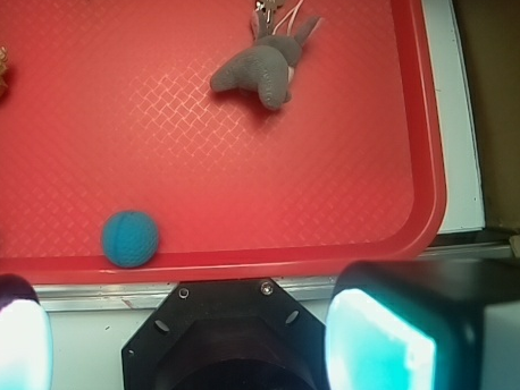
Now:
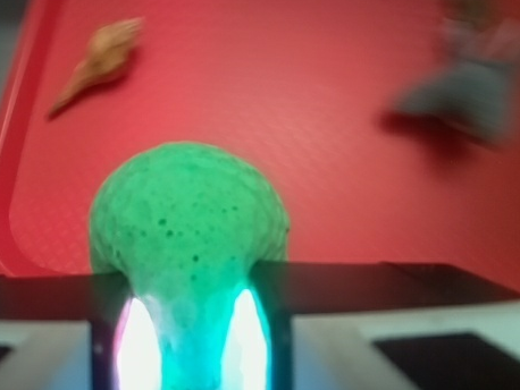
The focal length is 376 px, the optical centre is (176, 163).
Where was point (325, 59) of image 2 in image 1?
[161, 53]
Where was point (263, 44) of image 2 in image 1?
[112, 48]
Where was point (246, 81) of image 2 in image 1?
[103, 80]
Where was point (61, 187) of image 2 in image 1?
out of view
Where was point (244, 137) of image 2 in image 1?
[109, 126]
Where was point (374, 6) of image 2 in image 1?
[194, 1]
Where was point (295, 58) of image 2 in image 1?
[138, 55]
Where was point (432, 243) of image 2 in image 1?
[255, 180]
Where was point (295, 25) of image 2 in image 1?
[135, 27]
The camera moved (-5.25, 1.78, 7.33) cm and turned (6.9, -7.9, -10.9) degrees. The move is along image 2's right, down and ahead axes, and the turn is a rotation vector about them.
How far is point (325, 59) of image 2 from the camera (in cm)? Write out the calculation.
Same point in image 1: (161, 53)
Lens distortion: small
Corrected for the turn = (161, 53) rotated by (-6.9, 7.9, 10.9) degrees = (229, 104)
Disparity in x = 229 − 325 = -96 px
Pixels from centre = 229 − 176 = 53 px
Depth = (focal length × move right − pixels from centre × move ahead) / disparity = (376 × (-5.25) − 53 × 7.33) / (-96) = (-1974 − 388.49) / (-96) = -2362.49 / (-96) = 24.6 cm
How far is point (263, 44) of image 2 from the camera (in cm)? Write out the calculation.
Same point in image 1: (112, 48)
Lens distortion: small
Corrected for the turn = (112, 48) rotated by (-6.9, 7.9, 10.9) degrees = (183, 92)
Disparity in x = 183 − 263 = -80 px
Pixels from centre = 183 − 176 = 7 px
Depth = (focal length × move right − pixels from centre × move ahead) / disparity = (376 × (-5.25) − 7 × 7.33) / (-80) = (-1974 − 51.31) / (-80) = -2025.31 / (-80) = 25.3 cm
